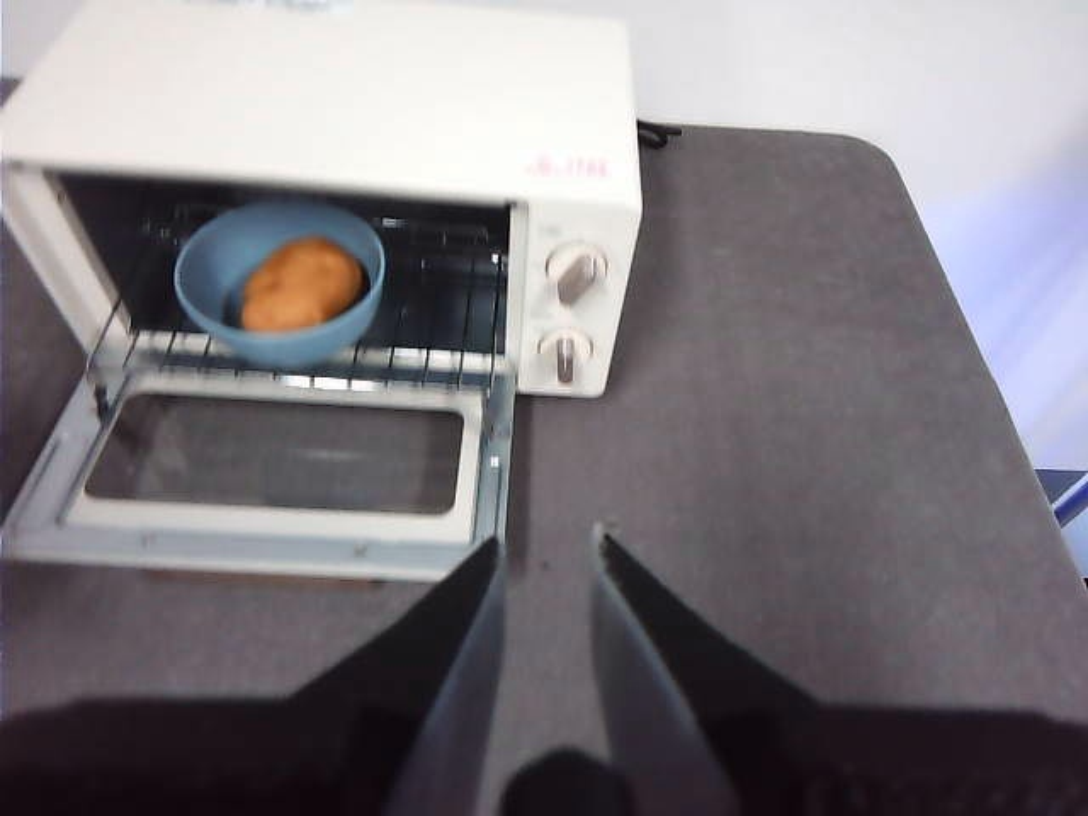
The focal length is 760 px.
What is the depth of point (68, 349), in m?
0.570
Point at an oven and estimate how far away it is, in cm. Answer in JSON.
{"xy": [340, 96], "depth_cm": 45.2}
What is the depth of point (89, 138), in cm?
40.4
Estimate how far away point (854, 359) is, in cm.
65.1
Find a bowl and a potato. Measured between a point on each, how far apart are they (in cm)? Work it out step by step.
Bowl: pixel (199, 298), depth ≈ 47.9 cm
Potato: pixel (305, 284), depth ≈ 46.5 cm
Difference across the image ≈ 7.0 cm
Depth difference = 47.9 − 46.5 = 1.4 cm
Total distance = √(difference across the image² + depth difference²) = √(7.0² + 1.4²) = 7.1 cm
